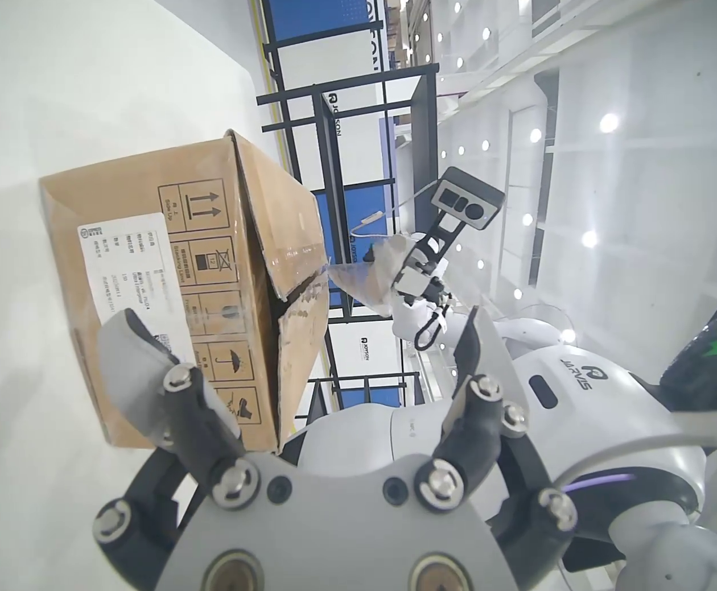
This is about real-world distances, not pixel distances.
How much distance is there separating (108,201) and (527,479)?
0.267 m

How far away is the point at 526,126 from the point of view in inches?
202.72

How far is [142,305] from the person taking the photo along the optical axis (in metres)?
0.188

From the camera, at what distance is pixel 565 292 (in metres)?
5.004

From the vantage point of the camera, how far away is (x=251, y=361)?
0.197 metres

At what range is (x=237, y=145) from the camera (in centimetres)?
16.9

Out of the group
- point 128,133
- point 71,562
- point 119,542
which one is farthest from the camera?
point 128,133

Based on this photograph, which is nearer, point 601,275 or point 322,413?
point 322,413

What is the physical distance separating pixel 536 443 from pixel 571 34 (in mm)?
5584

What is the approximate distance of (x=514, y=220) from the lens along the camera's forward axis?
5779mm

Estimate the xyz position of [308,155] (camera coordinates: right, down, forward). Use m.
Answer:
(-0.522, -1.456, 2.792)

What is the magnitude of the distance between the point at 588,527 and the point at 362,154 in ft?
9.669

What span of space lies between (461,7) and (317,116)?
21.475ft

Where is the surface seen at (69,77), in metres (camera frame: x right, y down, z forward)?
(-0.247, -0.188, 0.192)

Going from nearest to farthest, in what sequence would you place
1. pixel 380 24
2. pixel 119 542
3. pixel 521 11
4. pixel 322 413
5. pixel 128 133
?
pixel 119 542 → pixel 128 133 → pixel 322 413 → pixel 380 24 → pixel 521 11

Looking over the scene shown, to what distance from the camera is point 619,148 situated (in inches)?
146.40

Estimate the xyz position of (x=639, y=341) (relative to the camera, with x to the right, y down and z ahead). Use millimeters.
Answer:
(4015, 646, 3848)

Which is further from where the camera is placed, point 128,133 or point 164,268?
point 128,133

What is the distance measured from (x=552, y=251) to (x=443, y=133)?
3697 millimetres

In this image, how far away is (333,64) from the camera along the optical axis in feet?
7.873

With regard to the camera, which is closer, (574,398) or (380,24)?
(574,398)

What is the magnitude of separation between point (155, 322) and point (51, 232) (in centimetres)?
10.4

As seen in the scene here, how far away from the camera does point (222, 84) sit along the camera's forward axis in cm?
47.6
